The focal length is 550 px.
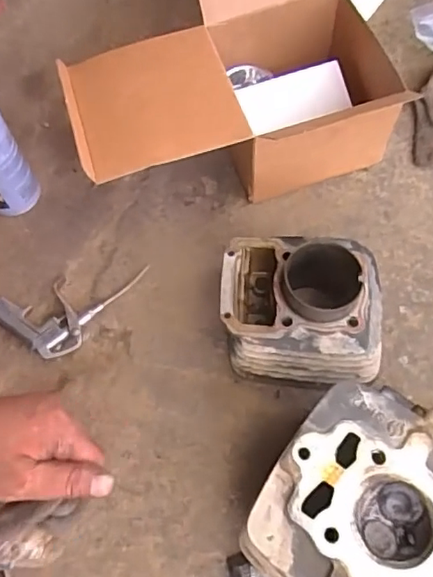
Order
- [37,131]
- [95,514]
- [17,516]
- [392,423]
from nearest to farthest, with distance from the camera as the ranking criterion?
[17,516], [392,423], [95,514], [37,131]

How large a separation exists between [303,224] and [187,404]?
0.24 m

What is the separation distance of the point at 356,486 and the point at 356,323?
0.14m

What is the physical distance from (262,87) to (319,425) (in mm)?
388

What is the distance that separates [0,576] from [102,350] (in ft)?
0.69

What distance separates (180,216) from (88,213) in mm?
108

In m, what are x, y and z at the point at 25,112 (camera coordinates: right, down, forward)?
(-0.251, -0.232, 0.699)

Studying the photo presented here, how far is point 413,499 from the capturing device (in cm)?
41.5

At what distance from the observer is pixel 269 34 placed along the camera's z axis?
608 millimetres

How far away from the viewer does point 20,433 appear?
39.0 centimetres

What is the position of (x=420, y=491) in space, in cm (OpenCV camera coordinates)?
(14.6, 14.6, 41.3)

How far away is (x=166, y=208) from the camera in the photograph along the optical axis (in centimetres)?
62.4

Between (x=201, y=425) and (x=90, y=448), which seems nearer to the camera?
(x=90, y=448)

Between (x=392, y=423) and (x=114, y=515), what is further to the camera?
(x=114, y=515)

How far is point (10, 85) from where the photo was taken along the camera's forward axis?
706 mm

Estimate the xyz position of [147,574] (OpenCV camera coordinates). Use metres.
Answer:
(-0.059, 0.241, 0.478)

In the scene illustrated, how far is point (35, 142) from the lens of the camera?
0.69 meters

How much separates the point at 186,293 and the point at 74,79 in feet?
0.83

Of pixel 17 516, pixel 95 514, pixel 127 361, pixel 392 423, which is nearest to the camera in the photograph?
pixel 17 516

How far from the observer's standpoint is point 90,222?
2.042 feet

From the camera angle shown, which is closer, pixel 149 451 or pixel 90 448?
pixel 90 448

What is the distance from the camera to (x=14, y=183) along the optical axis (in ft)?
1.92

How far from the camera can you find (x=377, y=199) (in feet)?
2.03
